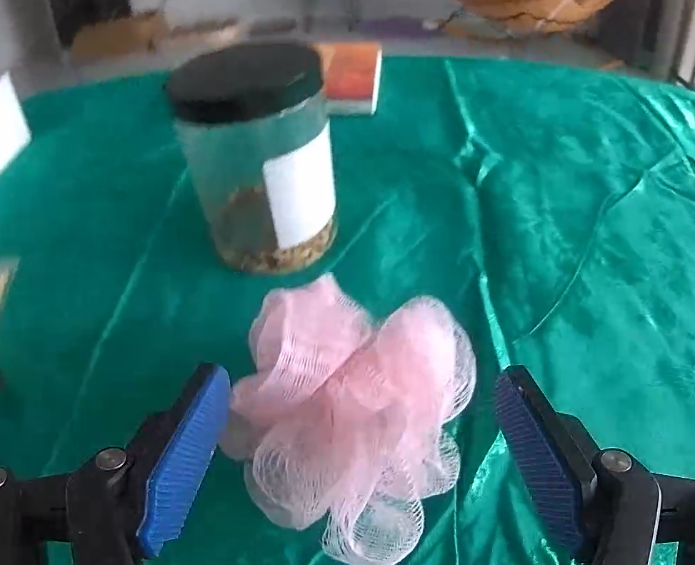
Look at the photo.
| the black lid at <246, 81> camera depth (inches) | 7.2 |
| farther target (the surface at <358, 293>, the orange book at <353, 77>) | orange book at <353, 77> |
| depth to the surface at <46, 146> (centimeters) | 41.9 |
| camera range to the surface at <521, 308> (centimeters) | 22.8 |
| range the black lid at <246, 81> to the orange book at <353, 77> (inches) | 9.8 |
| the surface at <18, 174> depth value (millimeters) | 382 |
